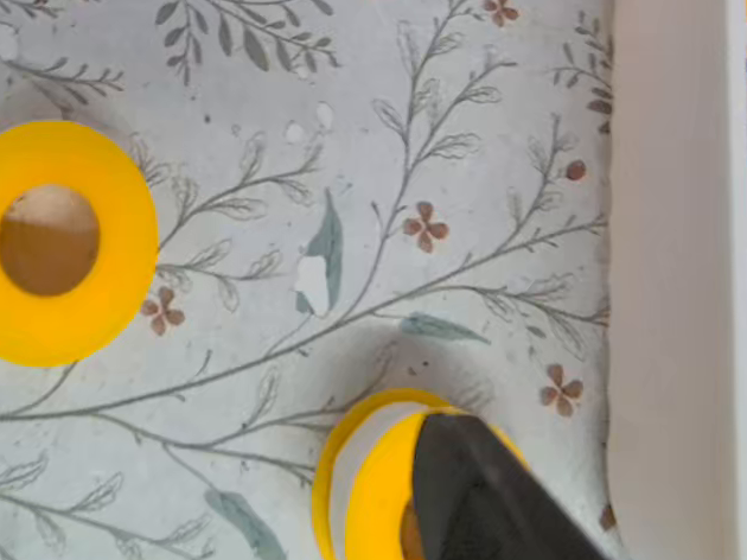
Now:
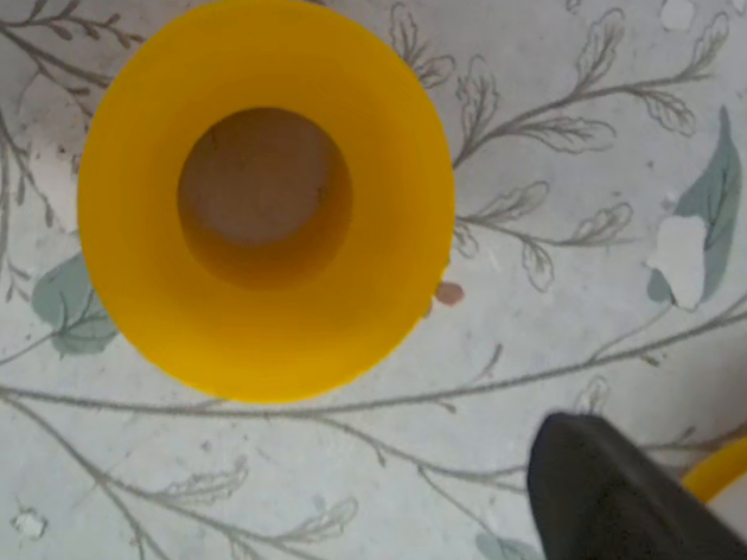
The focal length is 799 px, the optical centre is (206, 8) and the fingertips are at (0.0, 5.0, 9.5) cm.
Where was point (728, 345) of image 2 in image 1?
[347, 339]
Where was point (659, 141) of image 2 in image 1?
[293, 210]
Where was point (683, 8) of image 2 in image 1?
[297, 130]
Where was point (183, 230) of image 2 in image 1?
[6, 285]
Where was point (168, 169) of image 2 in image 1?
out of view
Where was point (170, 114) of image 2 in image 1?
out of view
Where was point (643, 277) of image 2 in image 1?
[292, 297]
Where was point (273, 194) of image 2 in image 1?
[61, 257]
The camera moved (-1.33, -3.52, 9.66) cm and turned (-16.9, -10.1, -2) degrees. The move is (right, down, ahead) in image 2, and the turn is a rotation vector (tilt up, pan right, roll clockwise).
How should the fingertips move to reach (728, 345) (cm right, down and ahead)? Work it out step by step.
In image 1: (347, 339)
Lens distortion: small
With the camera's turn undone = (347, 339) rotated by (16.9, 10.1, 2) degrees = (475, 101)
Parallax in x = 475 - 728 = -253 px
Pixels from centre = 475 - 206 = 269 px
Depth = (focal length × move right - pixels from centre × move ahead) / parallax = (799 × (-1.33) - 269 × 9.66) / (-253) = (-1062.67 - 2598.54) / (-253) = -3661.21 / (-253) = 14.5 cm
Right of the camera ≈ 9.6 cm
Down from the camera ≈ 5.8 cm
From the fingertips = (right, down, depth) - fingertips = (9.6, 5.8, 14.5) - (0.0, 5.0, 9.5) = (9.6, 0.8, 5.0) cm
Would closing now pinch that exact spot? no
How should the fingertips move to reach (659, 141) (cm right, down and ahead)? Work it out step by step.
In image 1: (293, 210)
Lens distortion: small
With the camera's turn undone = (293, 210) rotated by (16.9, 10.1, 2) degrees = (433, -22)
Parallax in x = 433 - 659 = -226 px
Pixels from centre = 433 - 206 = 227 px
Depth = (focal length × move right - pixels from centre × move ahead) / parallax = (799 × (-1.33) - 227 × 9.66) / (-226) = (-1062.67 - 2192.82) / (-226) = -3255.49 / (-226) = 14.4 cm
Right of the camera = (x - centre x) × depth / focal length = (659 - 206) × 14.4 / 799 = 8.2 cm
Down from the camera = (y - centre y) × depth / focal length = (141 - 8) × 14.4 / 799 = 2.4 cm
From the fingertips = (right, down, depth) - fingertips = (8.2, 2.4, 14.4) - (0.0, 5.0, 9.5) = (8.2, -2.6, 4.9) cm
Would closing now pinch that exact spot? no
